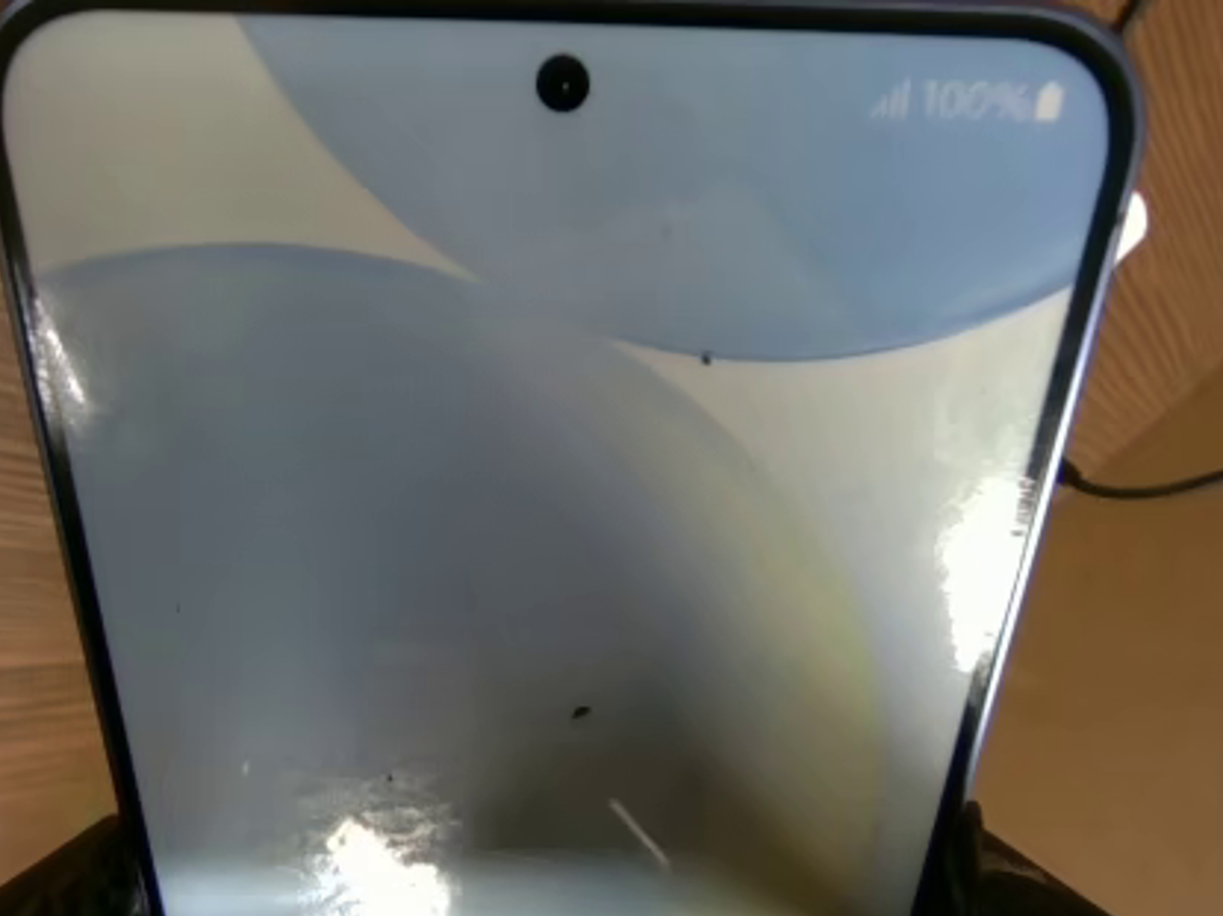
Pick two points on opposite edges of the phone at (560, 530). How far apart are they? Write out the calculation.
True size ≈ 7.4 cm
Edges: (63, 530), (1035, 530)
Size in the image = 1035 − 63 = 972 px
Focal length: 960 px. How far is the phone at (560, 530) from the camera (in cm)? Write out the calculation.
Depth = focal length × true size / size in the image = 960 × 7.4 / 972 = 7.3 cm
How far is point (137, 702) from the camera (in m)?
0.079
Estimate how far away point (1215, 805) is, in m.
0.621
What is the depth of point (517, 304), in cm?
6.7
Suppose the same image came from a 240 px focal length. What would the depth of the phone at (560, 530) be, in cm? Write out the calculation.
Depth = focal length × true size / size in the image = 240 × 7.4 / 972 = 1.8 cm
